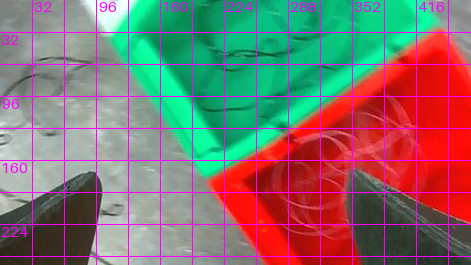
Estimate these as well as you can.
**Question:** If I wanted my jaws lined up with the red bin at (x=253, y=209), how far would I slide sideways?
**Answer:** 0.021 metres right

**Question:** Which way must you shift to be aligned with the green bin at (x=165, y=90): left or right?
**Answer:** left

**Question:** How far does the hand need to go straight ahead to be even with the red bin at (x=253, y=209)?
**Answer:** about 0.061 metres

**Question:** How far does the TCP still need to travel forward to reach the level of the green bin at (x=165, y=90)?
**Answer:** about 0.125 metres

